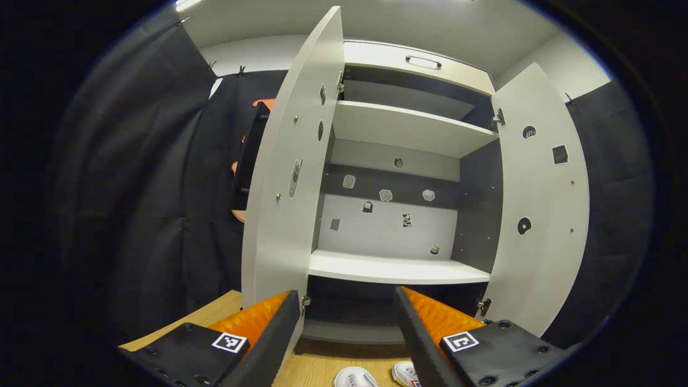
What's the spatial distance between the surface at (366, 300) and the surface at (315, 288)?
0.200 m.
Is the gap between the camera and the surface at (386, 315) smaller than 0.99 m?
Yes.
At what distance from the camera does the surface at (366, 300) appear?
0.655 m.
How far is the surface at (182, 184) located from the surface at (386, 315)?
1.008 m.
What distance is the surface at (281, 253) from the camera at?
0.233 m.
